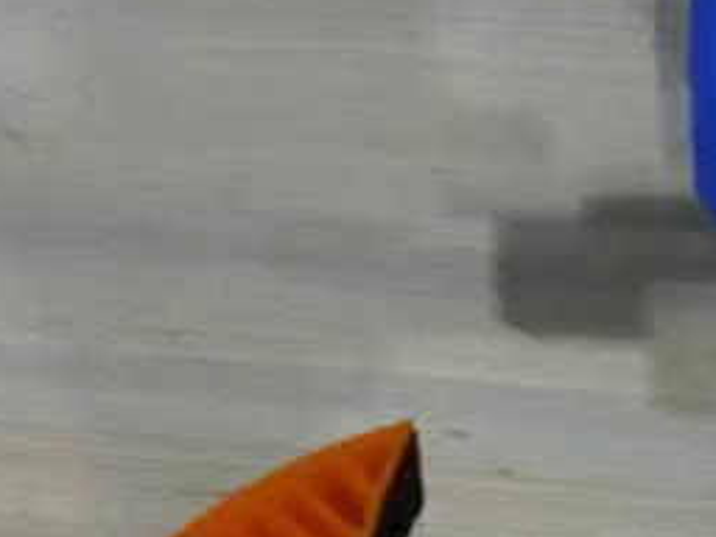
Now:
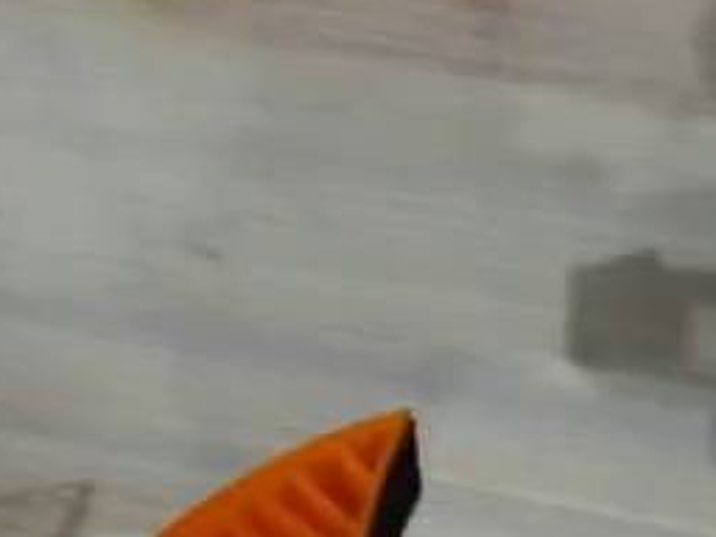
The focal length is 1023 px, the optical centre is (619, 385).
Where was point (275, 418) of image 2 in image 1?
[128, 316]
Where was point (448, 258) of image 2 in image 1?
[290, 111]
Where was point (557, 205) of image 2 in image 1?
[404, 33]
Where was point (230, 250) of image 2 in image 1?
[39, 128]
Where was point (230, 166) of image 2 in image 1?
[18, 26]
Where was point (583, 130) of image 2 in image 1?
out of view
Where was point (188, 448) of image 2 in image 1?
[39, 361]
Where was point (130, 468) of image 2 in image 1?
out of view
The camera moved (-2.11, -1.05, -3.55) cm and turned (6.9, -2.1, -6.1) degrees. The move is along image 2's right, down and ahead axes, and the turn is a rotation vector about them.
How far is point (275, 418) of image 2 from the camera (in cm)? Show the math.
Same point in image 1: (128, 316)
Lens distortion: small
Without the rotation = (128, 316) rotated by (-6.9, 2.1, 6.1) degrees = (178, 390)
Parallax in x = 178 - 275 = -97 px
Pixels from centre = 178 - 619 = -441 px
Depth = (focal length * move right - pixels from centre * move ahead) / parallax = (1023 * (-2.11) - (-441) * (-3.55)) / (-97) = (-2158.53 - 1565.55) / (-97) = -3724.08 / (-97) = 38.4 cm
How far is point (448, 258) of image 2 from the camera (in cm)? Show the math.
Same point in image 1: (290, 111)
Lens distortion: small
Without the rotation = (290, 111) rotated by (-6.9, 2.1, 6.1) degrees = (362, 212)
Parallax in x = 362 - 448 = -86 px
Pixels from centre = 362 - 619 = -257 px
Depth = (focal length * move right - pixels from centre * move ahead) / parallax = (1023 * (-2.11) - (-257) * (-3.55)) / (-86) = (-2158.53 - 912.35) / (-86) = -3070.88 / (-86) = 35.7 cm
